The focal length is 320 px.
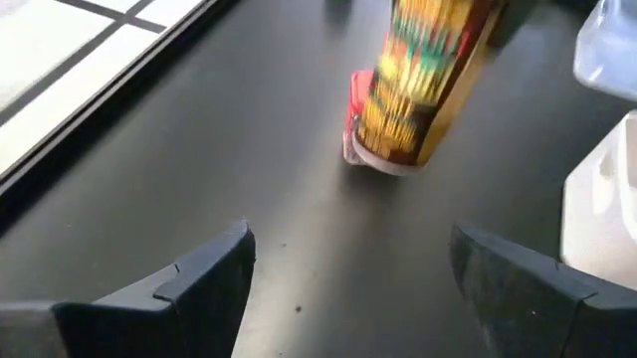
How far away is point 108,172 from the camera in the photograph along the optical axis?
32.5cm

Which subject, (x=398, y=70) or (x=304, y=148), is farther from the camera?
(x=304, y=148)

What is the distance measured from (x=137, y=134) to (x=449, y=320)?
35.9 centimetres

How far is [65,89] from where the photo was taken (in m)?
0.38

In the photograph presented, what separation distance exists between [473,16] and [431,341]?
0.753 feet

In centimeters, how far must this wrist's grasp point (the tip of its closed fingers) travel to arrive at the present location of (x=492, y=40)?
11.2

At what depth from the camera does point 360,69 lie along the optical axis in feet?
1.36

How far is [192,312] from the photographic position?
6.4 centimetres

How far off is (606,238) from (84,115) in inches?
19.30

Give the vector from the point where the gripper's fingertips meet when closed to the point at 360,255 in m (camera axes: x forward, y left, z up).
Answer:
(0.178, -0.025, -0.046)

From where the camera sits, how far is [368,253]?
28.9cm

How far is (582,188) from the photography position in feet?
0.97

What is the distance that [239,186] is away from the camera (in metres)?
0.32

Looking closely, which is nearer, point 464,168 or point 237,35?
point 464,168

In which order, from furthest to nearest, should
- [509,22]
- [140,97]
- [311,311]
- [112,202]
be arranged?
[140,97]
[112,202]
[311,311]
[509,22]

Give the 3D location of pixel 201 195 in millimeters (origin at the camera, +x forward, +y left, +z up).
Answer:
(315, 117, -13)

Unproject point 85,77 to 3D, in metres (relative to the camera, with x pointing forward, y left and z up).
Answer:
(0.397, 0.294, 0.131)

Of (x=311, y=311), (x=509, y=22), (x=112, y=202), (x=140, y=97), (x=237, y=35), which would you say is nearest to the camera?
(x=509, y=22)

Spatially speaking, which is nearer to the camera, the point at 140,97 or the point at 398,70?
the point at 398,70

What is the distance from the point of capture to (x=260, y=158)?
1.112 feet

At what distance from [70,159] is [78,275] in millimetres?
131

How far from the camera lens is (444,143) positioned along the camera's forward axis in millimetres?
355

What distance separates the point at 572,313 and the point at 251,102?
0.36m

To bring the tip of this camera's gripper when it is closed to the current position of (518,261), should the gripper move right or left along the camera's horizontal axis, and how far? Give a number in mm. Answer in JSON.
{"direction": "right", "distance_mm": 36}

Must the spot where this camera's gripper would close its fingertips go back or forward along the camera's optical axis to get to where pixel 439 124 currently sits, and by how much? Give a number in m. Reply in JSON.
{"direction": "forward", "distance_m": 0.060}

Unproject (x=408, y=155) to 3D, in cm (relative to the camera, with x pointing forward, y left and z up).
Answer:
(17.8, -4.8, 1.5)

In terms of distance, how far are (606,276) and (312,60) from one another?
374 millimetres
